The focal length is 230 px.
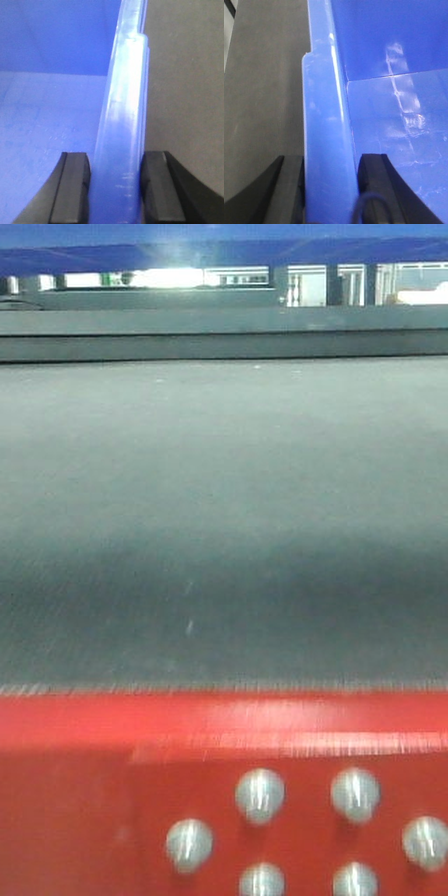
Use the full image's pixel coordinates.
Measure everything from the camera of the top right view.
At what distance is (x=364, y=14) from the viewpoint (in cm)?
23.2

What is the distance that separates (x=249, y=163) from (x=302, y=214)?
37.8cm

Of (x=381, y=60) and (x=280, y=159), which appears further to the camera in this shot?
(x=381, y=60)

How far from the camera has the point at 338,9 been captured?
219 mm

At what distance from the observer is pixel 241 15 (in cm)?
67.8

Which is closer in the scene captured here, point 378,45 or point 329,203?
point 329,203

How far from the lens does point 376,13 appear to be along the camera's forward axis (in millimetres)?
232

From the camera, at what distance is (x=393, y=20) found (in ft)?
0.792

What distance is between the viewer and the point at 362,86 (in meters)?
0.325

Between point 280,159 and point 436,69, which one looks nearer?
point 280,159

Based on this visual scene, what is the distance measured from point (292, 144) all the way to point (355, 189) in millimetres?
339

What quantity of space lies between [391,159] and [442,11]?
172 millimetres

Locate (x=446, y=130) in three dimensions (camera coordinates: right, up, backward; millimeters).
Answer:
(131, -22, -282)

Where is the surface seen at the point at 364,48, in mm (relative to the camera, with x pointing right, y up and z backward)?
(34, 77, -275)

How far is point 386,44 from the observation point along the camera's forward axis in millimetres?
275

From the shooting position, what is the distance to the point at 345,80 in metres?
0.335

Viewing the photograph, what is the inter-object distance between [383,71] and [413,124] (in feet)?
0.274
